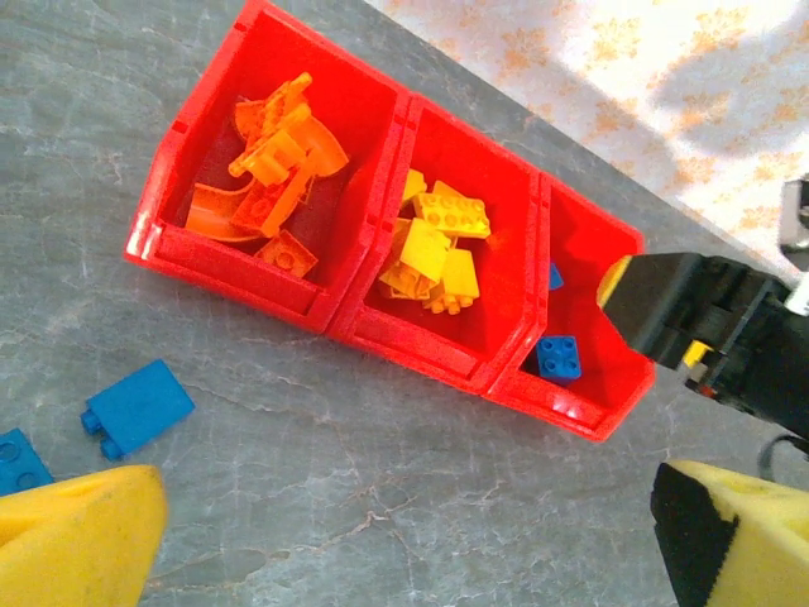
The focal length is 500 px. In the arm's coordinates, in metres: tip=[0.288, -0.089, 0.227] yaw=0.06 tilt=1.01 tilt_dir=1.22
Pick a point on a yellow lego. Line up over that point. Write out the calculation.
Yellow lego: at (456, 215)
Spot straight below the gripper: (195, 520)
Offset right in the image ≈ 0.154 m
Offset up in the image ≈ 0.221 m
Image right, in the arm's axes = (cos(yaw), sin(yaw)) = (cos(0.06), sin(0.06)) = (0.998, 0.060)
Image up, in the arm's axes = (-sin(yaw), cos(yaw)) = (-0.060, 0.998)
Move = offset right × image right + offset up × image up = 0.154 × (0.998, 0.060) + 0.221 × (-0.060, 0.998) = (0.140, 0.230) m
Target = tip + move = (0.288, -0.089) + (0.140, 0.230) = (0.428, 0.141) m
Length of the move = √(0.140² + 0.230²) = 0.269 m
Lined up already (within 0.02 m)? 0.269 ≥ 0.02, so no
